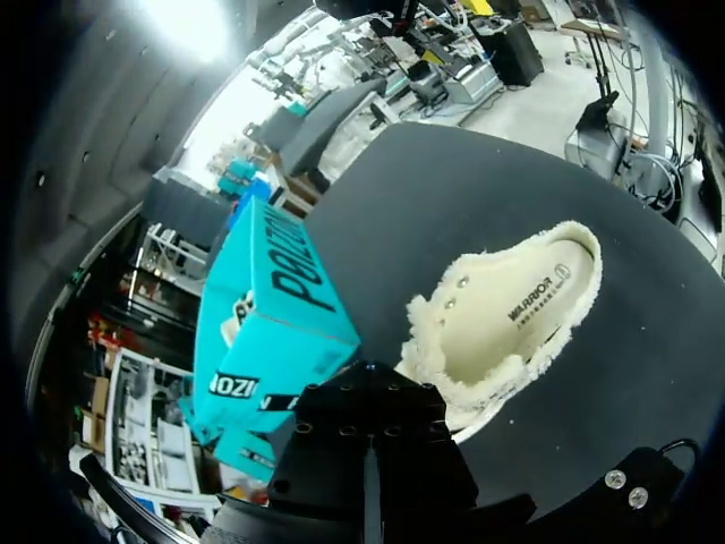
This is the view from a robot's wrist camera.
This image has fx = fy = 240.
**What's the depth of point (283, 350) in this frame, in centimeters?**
25.5

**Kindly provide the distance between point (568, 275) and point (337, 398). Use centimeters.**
19.9

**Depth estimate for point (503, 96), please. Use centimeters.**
123.1

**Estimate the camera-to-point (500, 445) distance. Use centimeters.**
15.5

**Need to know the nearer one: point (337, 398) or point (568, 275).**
point (337, 398)

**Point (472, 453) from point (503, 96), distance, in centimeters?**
212.2

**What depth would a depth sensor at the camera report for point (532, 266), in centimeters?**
16.9

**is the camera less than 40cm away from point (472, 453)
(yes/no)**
yes

